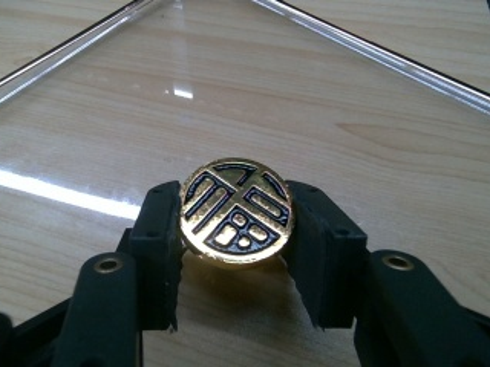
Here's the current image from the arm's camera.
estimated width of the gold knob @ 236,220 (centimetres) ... 2.9
